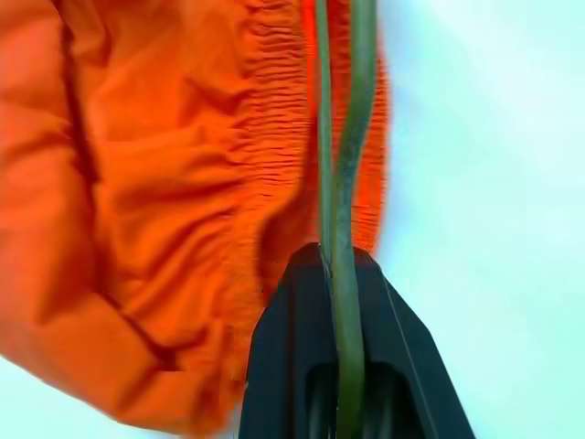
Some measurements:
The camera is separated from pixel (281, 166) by 11.1 cm.
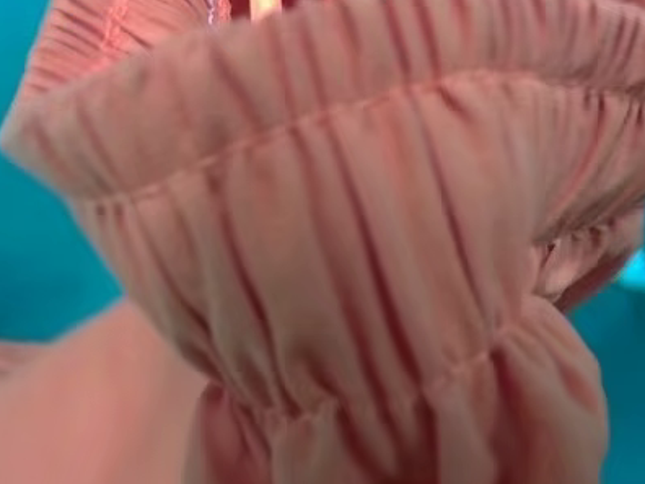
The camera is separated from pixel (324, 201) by 6.1 cm.
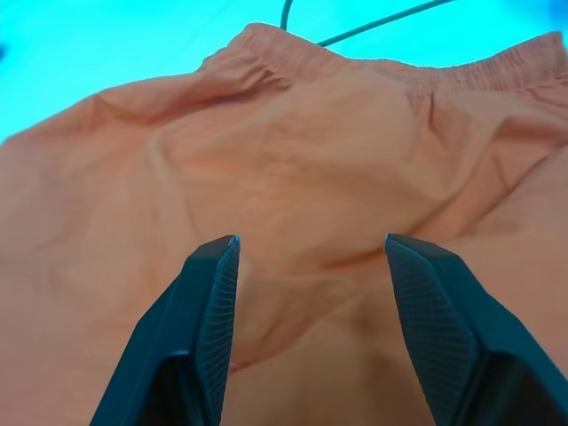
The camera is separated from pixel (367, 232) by 15.2 cm.
